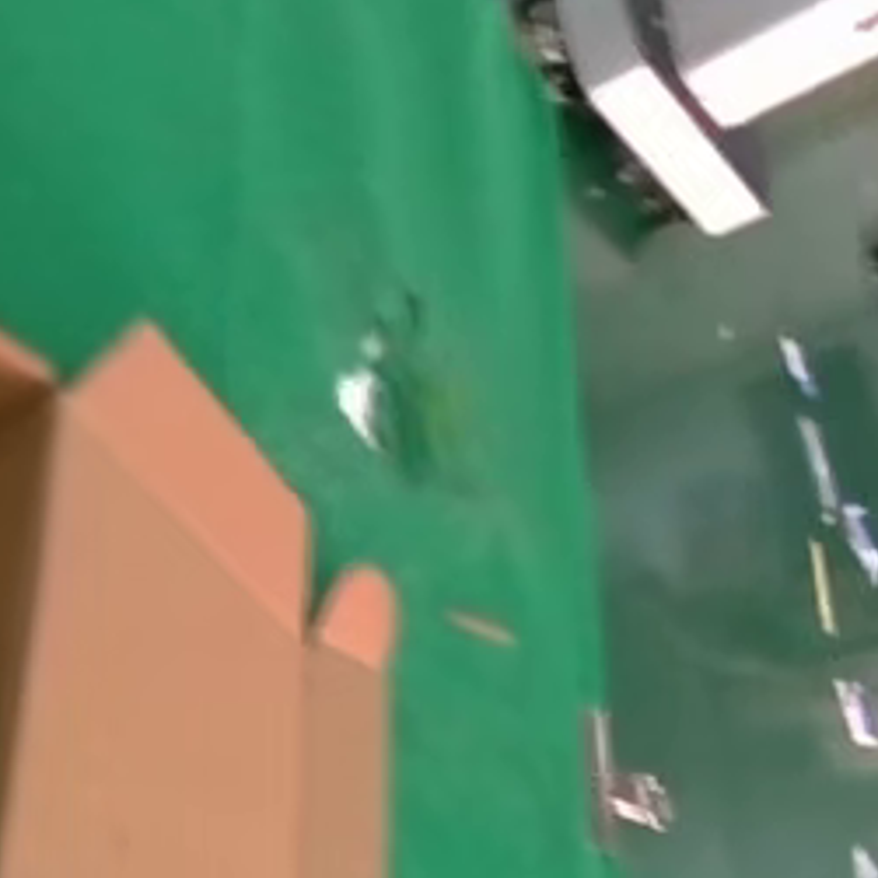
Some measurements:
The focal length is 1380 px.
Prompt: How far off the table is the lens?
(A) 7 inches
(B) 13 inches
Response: B

